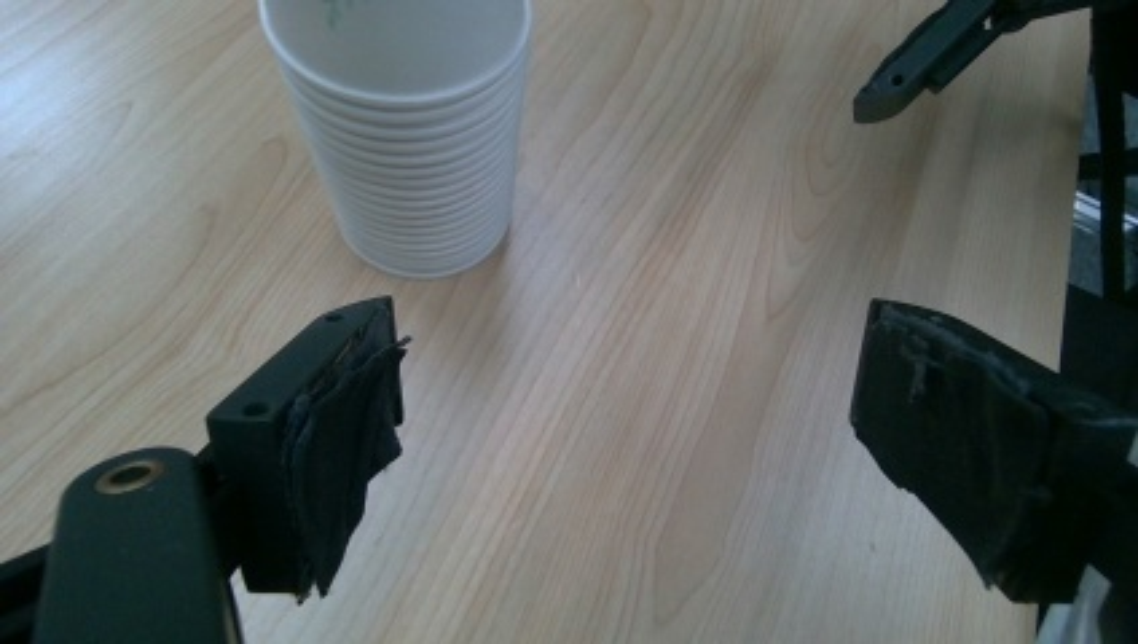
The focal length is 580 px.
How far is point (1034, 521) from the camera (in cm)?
6.8
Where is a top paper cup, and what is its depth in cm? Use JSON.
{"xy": [395, 55], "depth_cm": 13.8}
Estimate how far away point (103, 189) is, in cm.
22.9
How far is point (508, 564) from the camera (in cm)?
19.3
